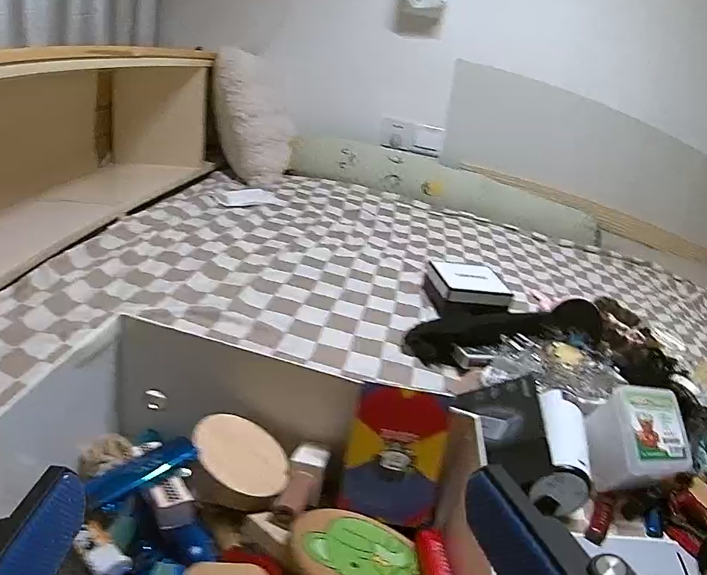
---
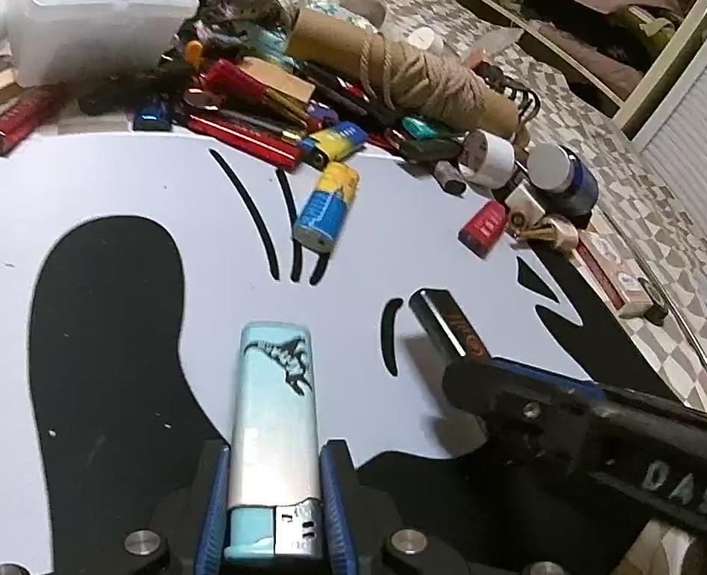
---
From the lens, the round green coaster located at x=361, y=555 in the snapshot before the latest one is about 21.2 centimetres away.
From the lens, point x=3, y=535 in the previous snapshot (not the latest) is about 5.8 centimetres away.
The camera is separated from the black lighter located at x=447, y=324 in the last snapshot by 17.7 centimetres.
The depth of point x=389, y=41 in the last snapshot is 31.5 centimetres.
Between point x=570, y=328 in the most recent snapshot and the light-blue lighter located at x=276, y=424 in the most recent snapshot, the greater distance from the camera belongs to point x=570, y=328 in the most recent snapshot.
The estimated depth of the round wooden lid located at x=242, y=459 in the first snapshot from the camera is 26.3 centimetres.
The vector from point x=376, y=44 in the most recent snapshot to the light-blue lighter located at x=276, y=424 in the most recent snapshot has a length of 29.0 centimetres.
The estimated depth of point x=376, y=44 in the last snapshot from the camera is 30.7 centimetres.
